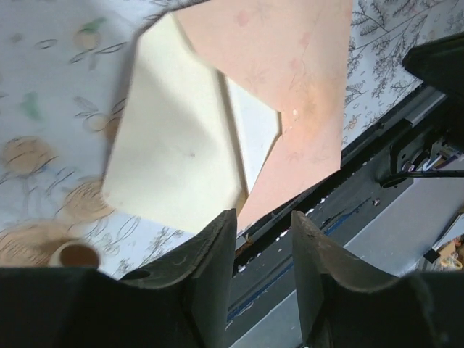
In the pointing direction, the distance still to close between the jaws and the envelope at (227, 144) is 6.0 centimetres.
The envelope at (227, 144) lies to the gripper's left.
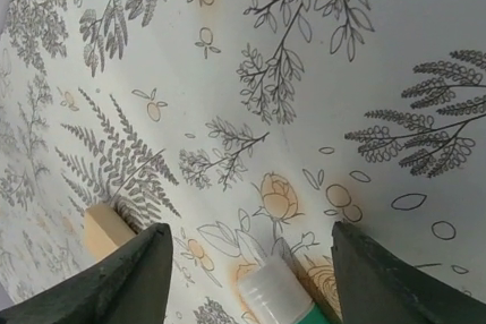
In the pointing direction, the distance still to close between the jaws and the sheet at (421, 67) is 0.6 centimetres.
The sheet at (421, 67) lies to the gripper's right.
